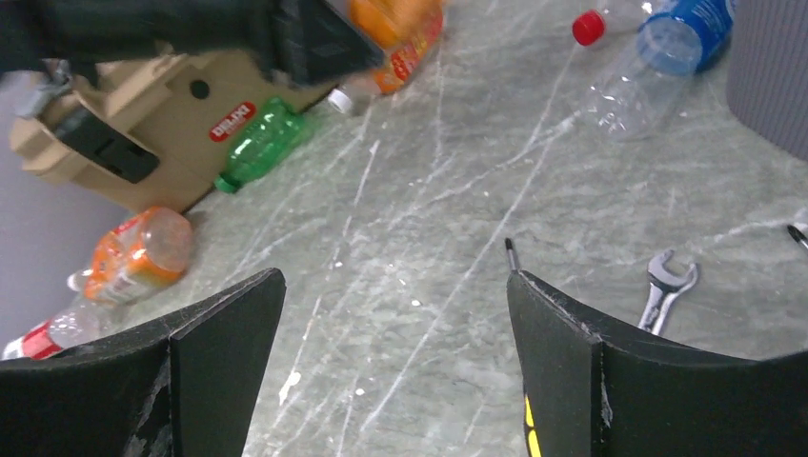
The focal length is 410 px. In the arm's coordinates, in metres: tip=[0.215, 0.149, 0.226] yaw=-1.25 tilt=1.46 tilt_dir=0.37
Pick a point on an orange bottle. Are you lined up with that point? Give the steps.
Orange bottle: at (402, 23)
Spot straight below the gripper: (530, 393)
Gap right in the picture ~ -0.023 m
Gap up in the picture ~ 0.247 m
Picture right, in the arm's axes = (cos(yaw), sin(yaw)) = (cos(-1.25), sin(-1.25)) = (0.315, -0.949)
Picture up, in the arm's axes = (-sin(yaw), cos(yaw)) = (0.949, 0.315)
Move = gap right * picture right + gap up * picture up = -0.023 * (0.315, -0.949) + 0.247 * (0.949, 0.315) = (0.227, 0.100) m
Goal = tip + move = (0.215, 0.149) + (0.227, 0.100) = (0.442, 0.249) m
Distance to move = sqrt(0.227**2 + 0.100**2) = 0.248 m
Lined up (within 0.02 m)? 0.248 >= 0.02, so no
